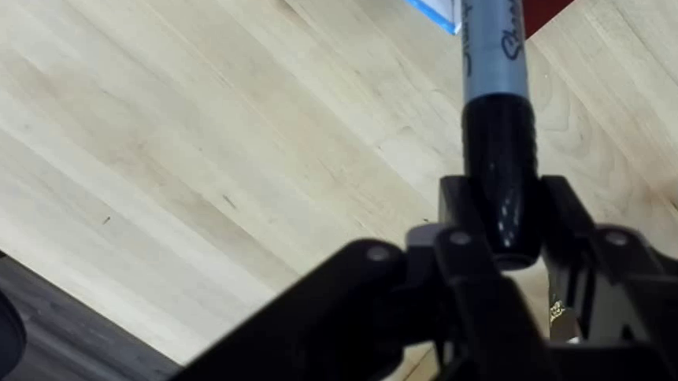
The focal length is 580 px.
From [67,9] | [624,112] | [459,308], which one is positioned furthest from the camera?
[67,9]

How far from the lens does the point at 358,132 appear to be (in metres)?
0.512

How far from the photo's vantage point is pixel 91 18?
1.612 ft

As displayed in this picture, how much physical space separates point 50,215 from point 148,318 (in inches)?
6.53

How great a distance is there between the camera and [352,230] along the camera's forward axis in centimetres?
58.3

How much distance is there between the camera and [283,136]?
52.9cm

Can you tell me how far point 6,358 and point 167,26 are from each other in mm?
884

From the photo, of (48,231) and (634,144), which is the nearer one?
(634,144)

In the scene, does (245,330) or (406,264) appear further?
(406,264)

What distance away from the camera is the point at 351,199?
1.837 ft

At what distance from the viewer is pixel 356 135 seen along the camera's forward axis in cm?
51.5

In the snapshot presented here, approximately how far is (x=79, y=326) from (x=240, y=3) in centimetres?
207.6

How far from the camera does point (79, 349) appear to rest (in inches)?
91.68

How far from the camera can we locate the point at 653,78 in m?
0.436

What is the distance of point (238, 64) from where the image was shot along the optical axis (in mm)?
493

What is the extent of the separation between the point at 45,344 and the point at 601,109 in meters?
2.374

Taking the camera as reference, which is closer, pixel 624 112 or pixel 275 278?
pixel 624 112

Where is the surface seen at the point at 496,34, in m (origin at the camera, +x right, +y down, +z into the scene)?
(0.050, -0.050, 0.178)

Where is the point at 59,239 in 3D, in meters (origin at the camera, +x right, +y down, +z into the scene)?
(-0.295, 0.051, 0.657)

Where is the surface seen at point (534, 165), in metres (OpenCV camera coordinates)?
(0.058, -0.007, 0.166)

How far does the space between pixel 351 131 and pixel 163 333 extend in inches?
15.01

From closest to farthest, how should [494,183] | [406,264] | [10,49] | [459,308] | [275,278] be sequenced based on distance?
[459,308], [406,264], [494,183], [10,49], [275,278]

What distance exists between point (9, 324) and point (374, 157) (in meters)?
0.838
